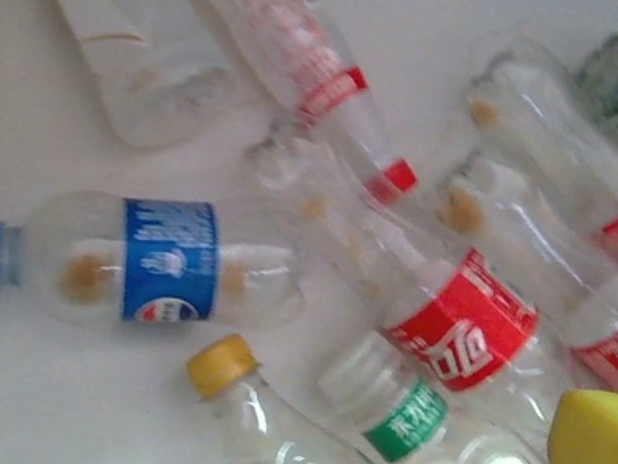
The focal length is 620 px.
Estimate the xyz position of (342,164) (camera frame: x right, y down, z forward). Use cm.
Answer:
(1.7, -3.6, 33.2)

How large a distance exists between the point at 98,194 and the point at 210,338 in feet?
0.311

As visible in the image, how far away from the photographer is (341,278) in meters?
0.338

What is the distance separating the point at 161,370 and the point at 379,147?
16.8 cm

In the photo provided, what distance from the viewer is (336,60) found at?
0.344 m

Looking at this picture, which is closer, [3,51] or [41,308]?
[41,308]

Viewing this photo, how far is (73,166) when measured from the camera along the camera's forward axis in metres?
0.319

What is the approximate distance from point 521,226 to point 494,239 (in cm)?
1.6

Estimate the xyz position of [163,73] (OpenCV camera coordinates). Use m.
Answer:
(-0.070, -0.076, 0.287)

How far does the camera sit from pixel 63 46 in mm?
340

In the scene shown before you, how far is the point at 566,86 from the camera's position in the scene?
0.385m

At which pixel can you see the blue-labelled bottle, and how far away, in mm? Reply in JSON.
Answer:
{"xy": [171, 264], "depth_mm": 261}

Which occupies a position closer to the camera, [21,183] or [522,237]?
[21,183]

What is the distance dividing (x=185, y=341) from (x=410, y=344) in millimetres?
112

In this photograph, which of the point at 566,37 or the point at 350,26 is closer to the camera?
the point at 350,26

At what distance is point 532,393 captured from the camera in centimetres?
31.5

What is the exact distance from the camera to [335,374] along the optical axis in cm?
30.1

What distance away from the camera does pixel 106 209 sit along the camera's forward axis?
0.265m
